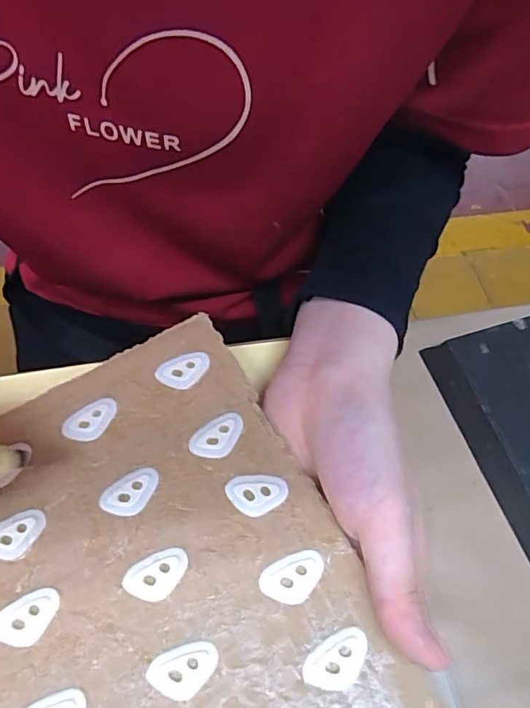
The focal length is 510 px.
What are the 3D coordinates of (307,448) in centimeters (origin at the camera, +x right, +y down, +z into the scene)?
(1.8, 4.1, 22.4)

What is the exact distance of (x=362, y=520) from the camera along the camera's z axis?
0.647ft

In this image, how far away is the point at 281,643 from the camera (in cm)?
19.7

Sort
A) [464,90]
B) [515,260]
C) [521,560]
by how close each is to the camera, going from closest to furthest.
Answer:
[521,560] < [464,90] < [515,260]

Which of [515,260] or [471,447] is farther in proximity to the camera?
[515,260]

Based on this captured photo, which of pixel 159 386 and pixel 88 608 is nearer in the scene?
pixel 88 608

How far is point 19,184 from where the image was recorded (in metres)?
0.280

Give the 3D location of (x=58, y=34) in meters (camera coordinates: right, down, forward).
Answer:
(-0.088, -0.137, 0.219)

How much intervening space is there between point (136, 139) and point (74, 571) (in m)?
0.200

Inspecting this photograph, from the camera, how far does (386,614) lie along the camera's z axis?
18.9 centimetres

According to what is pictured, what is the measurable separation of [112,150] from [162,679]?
23.8 centimetres

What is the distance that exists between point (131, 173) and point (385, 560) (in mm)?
224

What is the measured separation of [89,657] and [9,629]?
0.110ft

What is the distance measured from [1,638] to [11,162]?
222mm

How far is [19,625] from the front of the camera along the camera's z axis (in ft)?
0.670

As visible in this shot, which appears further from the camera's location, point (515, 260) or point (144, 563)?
point (515, 260)

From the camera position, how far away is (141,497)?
0.732ft

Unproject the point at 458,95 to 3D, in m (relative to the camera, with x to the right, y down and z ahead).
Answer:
(0.106, -0.142, 0.278)

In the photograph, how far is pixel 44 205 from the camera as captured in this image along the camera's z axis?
29.1cm

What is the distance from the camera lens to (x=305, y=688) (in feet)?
0.622

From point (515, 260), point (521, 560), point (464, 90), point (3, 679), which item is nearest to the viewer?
point (3, 679)

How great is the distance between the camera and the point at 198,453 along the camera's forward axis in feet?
0.755

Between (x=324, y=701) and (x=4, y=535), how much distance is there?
0.143 metres
